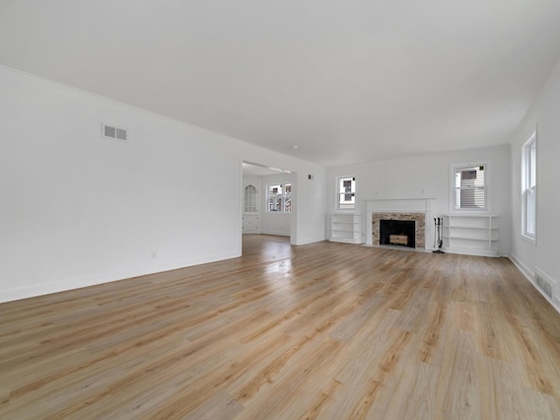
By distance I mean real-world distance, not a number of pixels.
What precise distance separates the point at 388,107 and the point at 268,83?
1.92 metres

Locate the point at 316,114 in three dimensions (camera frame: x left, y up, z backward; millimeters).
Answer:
(-617, 1561, -4058)

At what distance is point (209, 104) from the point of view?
147 inches

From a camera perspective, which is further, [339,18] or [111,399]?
[339,18]

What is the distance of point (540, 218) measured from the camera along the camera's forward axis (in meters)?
3.11

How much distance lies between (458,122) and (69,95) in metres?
6.08

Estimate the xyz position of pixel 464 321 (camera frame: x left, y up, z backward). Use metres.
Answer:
(-1.76, -1.07, -2.29)

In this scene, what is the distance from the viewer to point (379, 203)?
24.8 feet

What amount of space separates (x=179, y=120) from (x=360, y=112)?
3116 millimetres

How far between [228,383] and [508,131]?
6485 mm

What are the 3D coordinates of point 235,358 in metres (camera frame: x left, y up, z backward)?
(0.31, -1.06, -1.78)

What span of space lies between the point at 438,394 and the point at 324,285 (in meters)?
2.13

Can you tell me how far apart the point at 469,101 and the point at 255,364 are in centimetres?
431

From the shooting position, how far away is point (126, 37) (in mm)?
2347

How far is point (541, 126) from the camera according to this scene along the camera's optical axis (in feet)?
10.4

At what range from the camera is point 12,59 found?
2.77 m

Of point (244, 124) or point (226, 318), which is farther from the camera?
point (244, 124)

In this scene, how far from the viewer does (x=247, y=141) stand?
18.8 ft

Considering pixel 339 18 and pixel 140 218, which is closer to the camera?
pixel 339 18

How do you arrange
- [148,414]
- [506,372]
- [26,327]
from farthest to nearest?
[26,327]
[506,372]
[148,414]

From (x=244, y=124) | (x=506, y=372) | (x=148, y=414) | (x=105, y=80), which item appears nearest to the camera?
(x=148, y=414)

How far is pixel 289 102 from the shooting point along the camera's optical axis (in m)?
3.60

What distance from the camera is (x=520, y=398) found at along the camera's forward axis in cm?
132
